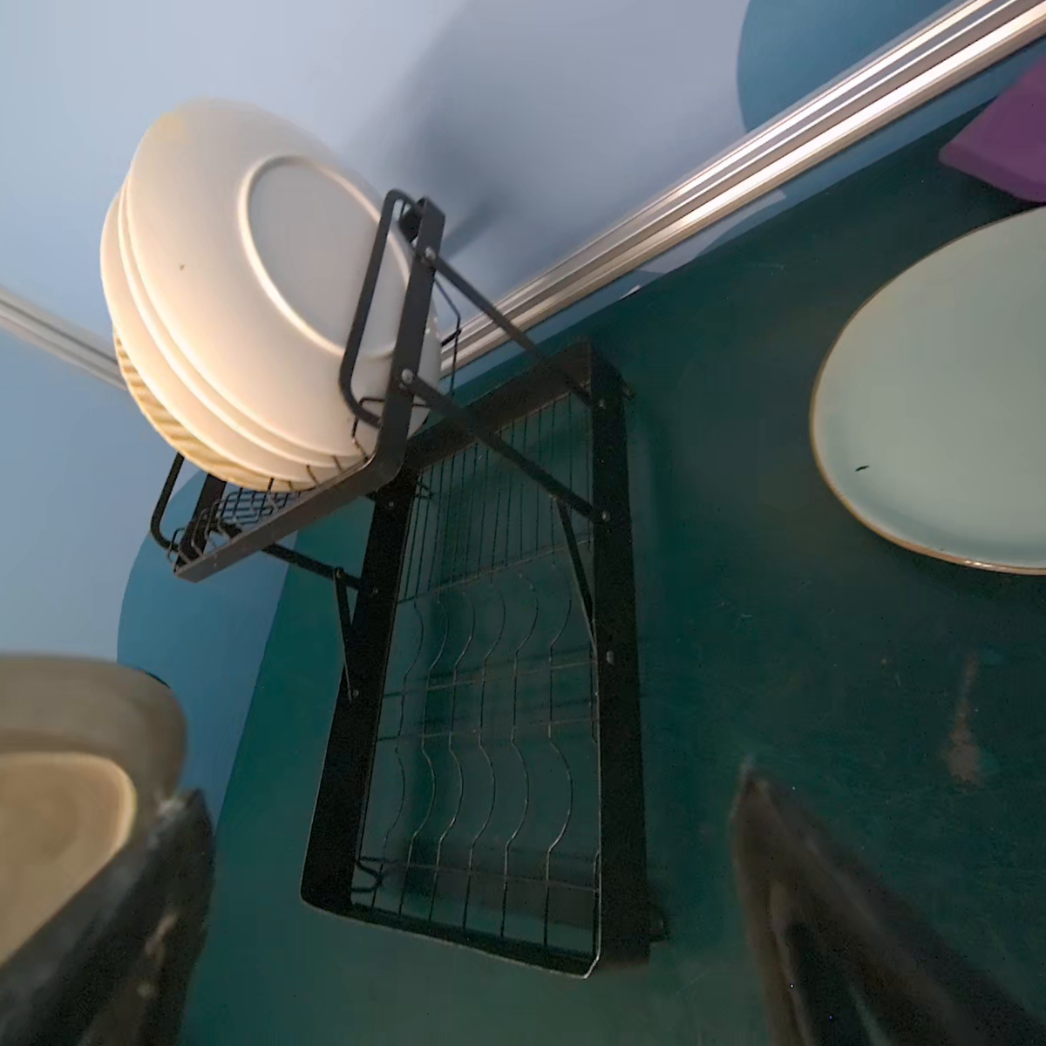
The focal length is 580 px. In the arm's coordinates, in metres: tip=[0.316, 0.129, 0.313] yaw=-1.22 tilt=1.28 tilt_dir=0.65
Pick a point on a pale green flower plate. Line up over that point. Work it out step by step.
Pale green flower plate: at (1029, 380)
Spot straight below the gripper: (933, 922)
Offset right in the picture ~ 0.144 m
Offset up in the picture ~ 0.210 m
Picture right, in the arm's axes = (cos(yaw), sin(yaw)) = (cos(-1.22), sin(-1.22)) = (0.344, -0.939)
Picture up, in the arm's axes = (-sin(yaw), cos(yaw)) = (0.939, 0.344)
Move = offset right * picture right + offset up * picture up = 0.144 * (0.344, -0.939) + 0.210 * (0.939, 0.344) = (0.247, -0.063) m
Goal = tip + move = (0.316, 0.129) + (0.247, -0.063) = (0.563, 0.066) m
Length of the move = sqrt(0.247**2 + (-0.063)**2) = 0.255 m
Lined up to begin with (within 0.02 m)? 0.255 >= 0.02, so no
